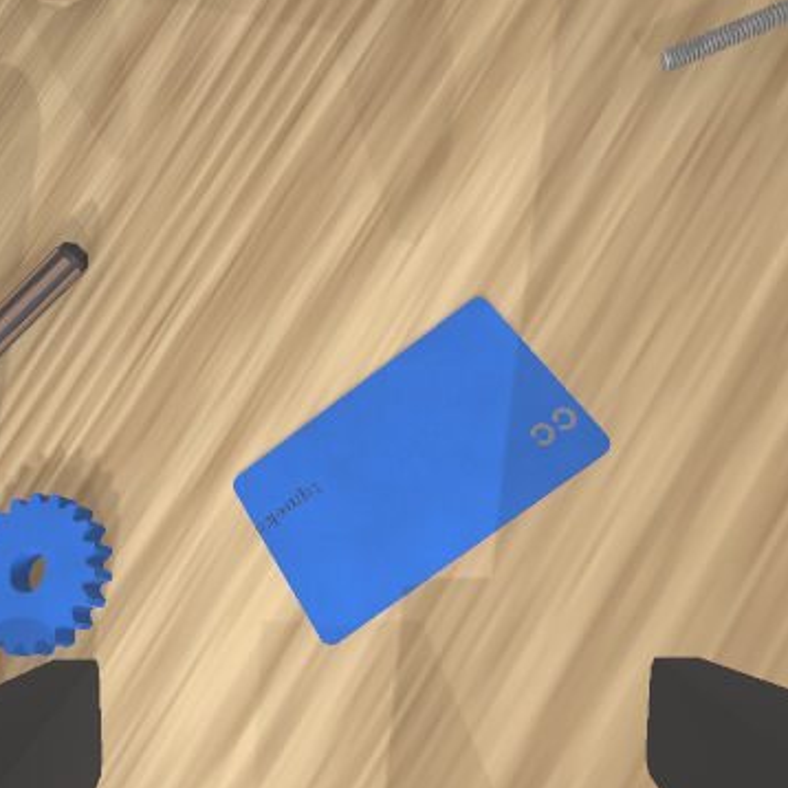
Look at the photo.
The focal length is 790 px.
Centering the tool tip on the card located at column 414, row 467 calls for a sideways translation of 2.0 centimeters right.
Centering the tool tip on the gear located at column 12, row 564 calls for a sideways translation of 9.3 centimeters left.
Centering the tool tip on the spot at pixel column 263, row 256 calls for a sideways translation of 2.0 centimeters left.
The remaining forward travel before the fingers are even with the card located at column 414, row 467 is 10.4 centimeters.
In the eye-in-hand camera, the up/down gap between the gripper's aim and the card located at column 414, row 467 is 1.3 centimeters up.
The remaining forward travel before the fingers are even with the gear located at column 12, row 564 is 12.8 centimeters.
